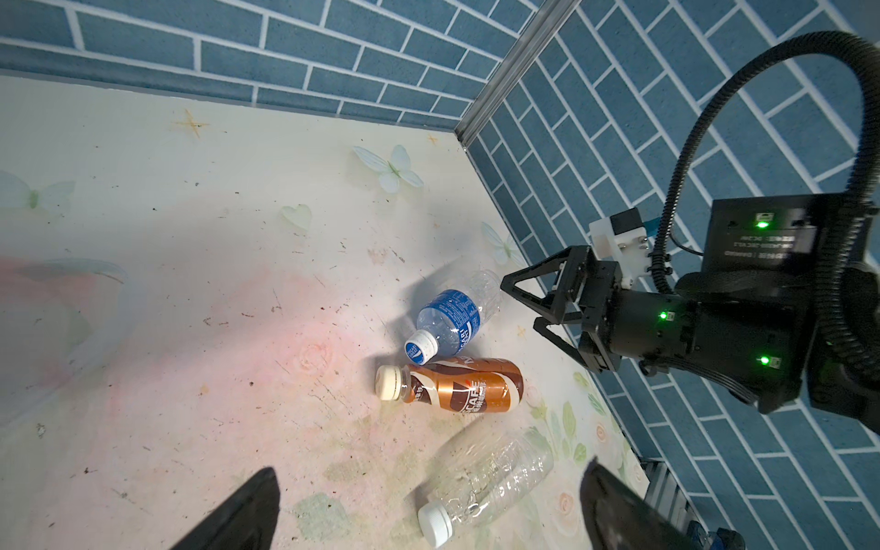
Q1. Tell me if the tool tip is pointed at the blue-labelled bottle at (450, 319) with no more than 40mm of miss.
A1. No

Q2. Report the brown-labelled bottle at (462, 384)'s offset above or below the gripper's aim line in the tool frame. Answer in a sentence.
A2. Go 133mm down.

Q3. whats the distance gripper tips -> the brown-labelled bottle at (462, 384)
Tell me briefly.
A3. 237mm in a straight line.

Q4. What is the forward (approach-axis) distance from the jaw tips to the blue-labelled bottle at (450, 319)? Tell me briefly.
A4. Around 235mm to go.

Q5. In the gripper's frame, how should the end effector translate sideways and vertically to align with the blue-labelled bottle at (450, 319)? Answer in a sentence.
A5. Go 28mm right and 84mm down.

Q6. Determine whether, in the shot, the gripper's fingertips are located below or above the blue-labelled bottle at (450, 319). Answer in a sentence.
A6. The gripper's fingertips appear below the blue-labelled bottle at (450, 319) in the shot.

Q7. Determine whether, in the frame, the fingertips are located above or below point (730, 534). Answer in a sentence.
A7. The fingertips appear above point (730, 534) in the frame.

